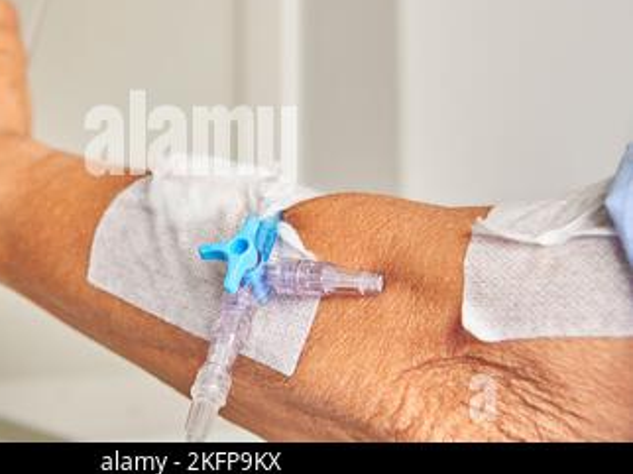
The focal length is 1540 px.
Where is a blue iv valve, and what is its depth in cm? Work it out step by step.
Location: (246, 256)
Opposite edges: (232, 294), (260, 219)
Apparent span = √((260 - 232)² + (294 - 219)²) = 80 px
Physical span ≈ 2.8 cm
Depth = focal length × physical span / apparent span = 1540 × 2.8 / 80 = 53.9 cm
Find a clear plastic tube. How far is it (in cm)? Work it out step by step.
Location: (219, 362)
Opposite edges: (191, 441), (246, 288)
Apparent span = √((246 - 191)² + (441 - 288)²) = 163 px
Physical span ≈ 5.7 cm
Depth = focal length × physical span / apparent span = 1540 × 5.7 / 163 = 53.9 cm
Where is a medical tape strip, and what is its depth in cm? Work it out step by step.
Location: (173, 260)
Opposite edges: (113, 201), (311, 321)
Apparent span = √((311 - 113)² + (321 - 201)²) = 232 px
Physical span ≈ 9.3 cm
Depth = focal length × physical span / apparent span = 1540 × 9.3 / 232 = 61.7 cm
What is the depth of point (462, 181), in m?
0.817
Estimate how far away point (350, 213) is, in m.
0.587
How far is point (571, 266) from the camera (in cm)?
50.4
